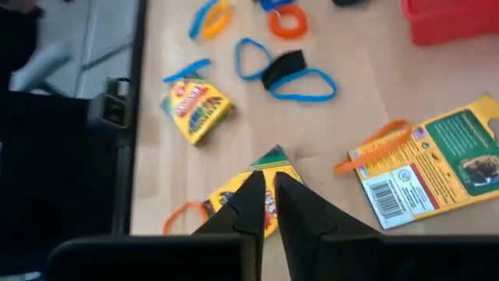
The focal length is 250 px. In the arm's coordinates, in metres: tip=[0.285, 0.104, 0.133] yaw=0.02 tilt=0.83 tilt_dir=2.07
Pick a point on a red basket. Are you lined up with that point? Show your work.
Red basket: at (446, 20)
Where the gripper would land if it went straight down: (332, 209)
Error right in the picture ≈ 0.111 m
Error up in the picture ≈ 0.139 m
Picture right, in the arm's axes = (cos(yaw), sin(yaw)) = (cos(0.02), sin(0.02)) = (1.000, 0.020)
Picture up, in the arm's axes = (-sin(yaw), cos(yaw)) = (-0.020, 1.000)
Move = error right × picture right + error up × picture up = 0.111 × (1.000, 0.020) + 0.139 × (-0.020, 1.000) = (0.108, 0.141) m
New position = tip + move = (0.285, 0.104) + (0.108, 0.141) = (0.393, 0.245) m
Length of the move = √(0.108² + 0.141²) = 0.178 m
Lined up (within 0.02 m)? 0.178 ≥ 0.02, so no
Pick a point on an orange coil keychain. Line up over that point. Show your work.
Orange coil keychain: at (279, 12)
Where the gripper would land if it went straight down: (332, 209)
Error right in the picture ≈ -0.039 m
Error up in the picture ≈ 0.249 m
Picture right, in the arm's axes = (cos(yaw), sin(yaw)) = (cos(0.02), sin(0.02)) = (1.000, 0.020)
Picture up, in the arm's axes = (-sin(yaw), cos(yaw)) = (-0.020, 1.000)
Move = error right × picture right + error up × picture up = -0.039 × (1.000, 0.020) + 0.249 × (-0.020, 1.000) = (-0.044, 0.248) m
New position = tip + move = (0.285, 0.104) + (-0.044, 0.248) = (0.241, 0.352) m
Length of the move = √((-0.044)² + 0.248²) = 0.252 m
Lined up before the move (within 0.02 m)? 0.252 ≥ 0.02, so no
